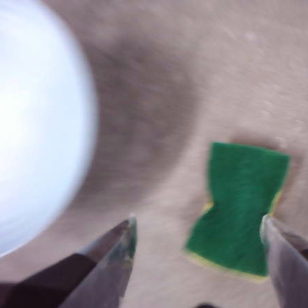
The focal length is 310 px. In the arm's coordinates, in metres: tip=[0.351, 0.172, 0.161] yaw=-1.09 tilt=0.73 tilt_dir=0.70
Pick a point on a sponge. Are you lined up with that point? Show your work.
Sponge: pixel (240, 207)
Where the gripper would land if lowered vertically: (226, 247)
Error right in the image ~ 0.011 m
Error up in the image ~ 0.030 m
Image right, in the arm's axes = (cos(yaw), sin(yaw)) = (cos(-1.09), sin(-1.09)) = (0.462, -0.887)
Image up, in the arm's axes = (-sin(yaw), cos(yaw)) = (0.887, 0.462)
Move = error right * image right + error up * image up = 0.011 * (0.462, -0.887) + 0.030 * (0.887, 0.462) = (0.032, 0.004) m
Target = tip + move = (0.351, 0.172) + (0.032, 0.004) = (0.383, 0.176) m
Length of the move = sqrt(0.032**2 + 0.004**2) = 0.032 m
Lined up (within 0.02 m)? 0.032 >= 0.02, so no
